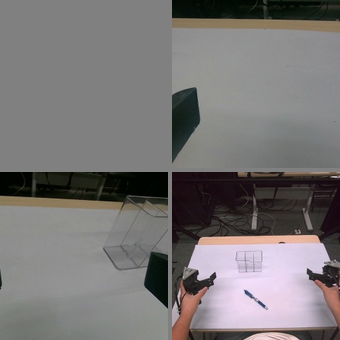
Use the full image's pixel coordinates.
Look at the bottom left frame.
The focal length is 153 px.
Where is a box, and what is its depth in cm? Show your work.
Position in the image: (152, 231)
Edges: (125, 199), (167, 252)
Size in the image = sqrt((167 - 125)^2 + (252 - 199)^2) = 68 px
Physical size ≈ 11.2 cm
Depth = focal length * physical size / size in the image = 153 * 11.2 / 68 = 25.2 cm
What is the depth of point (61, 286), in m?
0.216
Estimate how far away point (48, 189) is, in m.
1.989
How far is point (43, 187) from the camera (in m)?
1.948
